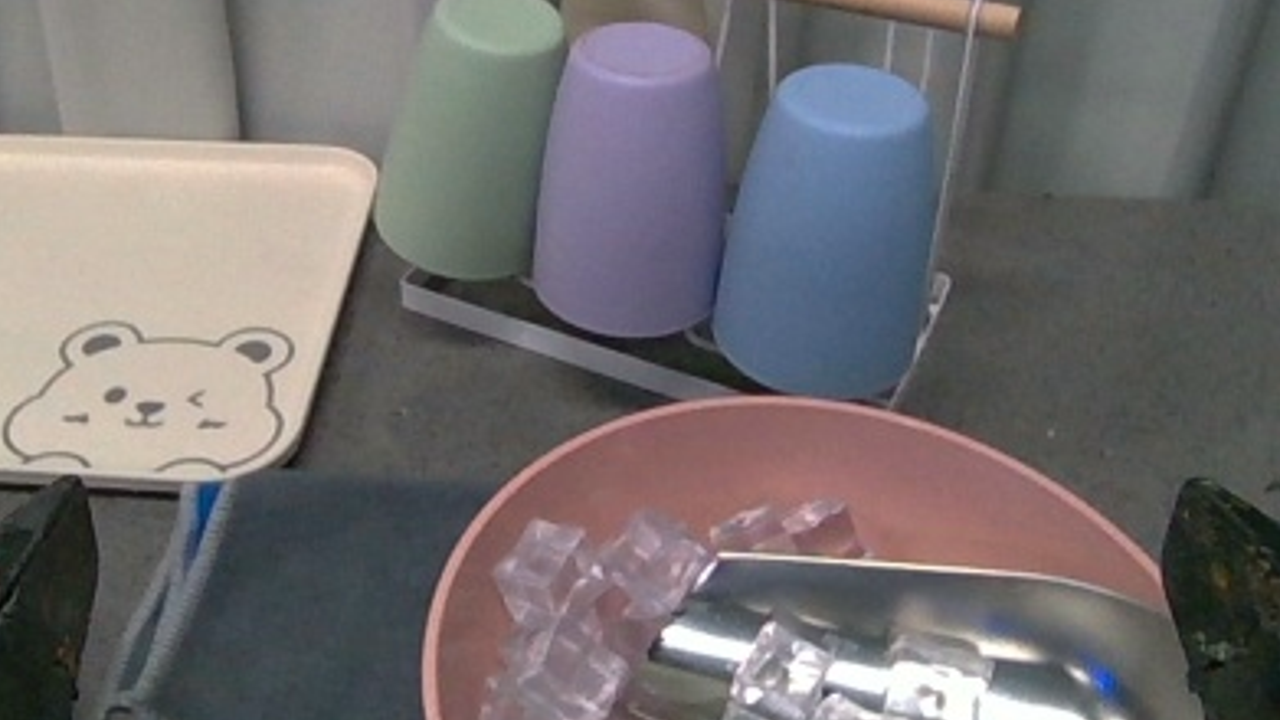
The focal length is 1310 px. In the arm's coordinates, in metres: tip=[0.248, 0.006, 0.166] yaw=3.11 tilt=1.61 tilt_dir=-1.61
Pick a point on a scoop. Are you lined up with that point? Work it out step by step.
Scoop: pixel (1081, 672)
Going straight down, the gripper lands: below the picture
Offset right in the picture ≈ 0.128 m
Offset up in the picture ≈ 0.149 m
Picture right, in the arm's axes = (cos(yaw), sin(yaw)) = (cos(3.11), sin(3.11)) = (-1.000, 0.032)
Picture up, in the arm's axes = (-sin(yaw), cos(yaw)) = (-0.032, -1.000)
Move = offset right * picture right + offset up * picture up = 0.128 * (-1.000, 0.032) + 0.149 * (-0.032, -1.000) = (-0.133, -0.145) m
New position = tip + move = (0.248, 0.006) + (-0.133, -0.145) = (0.115, -0.139) m
Length of the move = sqrt((-0.133)^2 + (-0.145)^2) = 0.197 m
Lined up (within 0.02 m)? 0.197 >= 0.02, so no
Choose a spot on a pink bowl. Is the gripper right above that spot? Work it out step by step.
Pink bowl: pixel (937, 499)
Going straight down, the gripper lands: below the picture
Offset right in the picture ≈ 0.119 m
Offset up in the picture ≈ 0.229 m
Picture right, in the arm's axes = (cos(yaw), sin(yaw)) = (cos(3.11), sin(3.11)) = (-1.000, 0.032)
Picture up, in the arm's axes = (-sin(yaw), cos(yaw)) = (-0.032, -1.000)
Move = offset right * picture right + offset up * picture up = 0.119 * (-1.000, 0.032) + 0.229 * (-0.032, -1.000) = (-0.126, -0.225) m
New position = tip + move = (0.248, 0.006) + (-0.126, -0.225) = (0.122, -0.219) m
Length of the move = sqrt((-0.126)^2 + (-0.225)^2) = 0.258 m
Lined up (within 0.02 m)? 0.258 >= 0.02, so no
